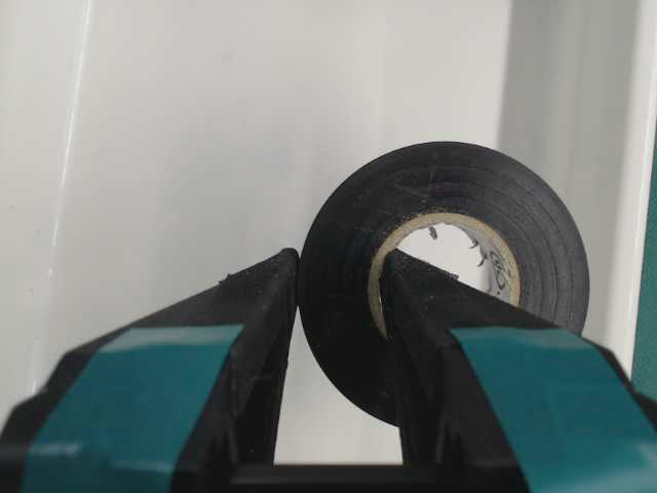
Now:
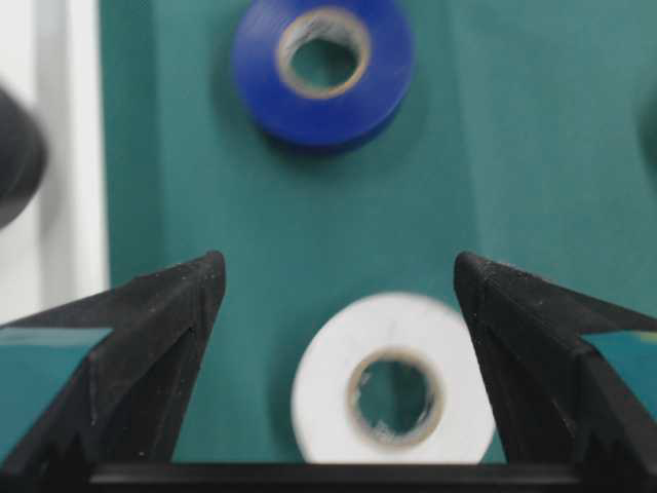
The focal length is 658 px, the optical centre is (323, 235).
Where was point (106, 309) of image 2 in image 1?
on the gripper
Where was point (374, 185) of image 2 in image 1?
out of view
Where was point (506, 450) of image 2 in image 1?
on the gripper
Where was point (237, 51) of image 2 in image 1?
out of view
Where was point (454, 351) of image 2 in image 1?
out of view
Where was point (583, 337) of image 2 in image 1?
on the gripper
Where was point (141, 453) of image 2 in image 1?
on the gripper
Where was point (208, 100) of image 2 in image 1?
out of view
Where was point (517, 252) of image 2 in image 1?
out of view
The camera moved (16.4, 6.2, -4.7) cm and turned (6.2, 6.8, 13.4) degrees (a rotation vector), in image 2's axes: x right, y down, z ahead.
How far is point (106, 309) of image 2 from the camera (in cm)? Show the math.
In image 1: it moves with the camera, so can't triangulate
Depth ≈ 11.6 cm
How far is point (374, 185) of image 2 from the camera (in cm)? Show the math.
In image 1: out of view, so can't triangulate
Depth ≈ 27.9 cm
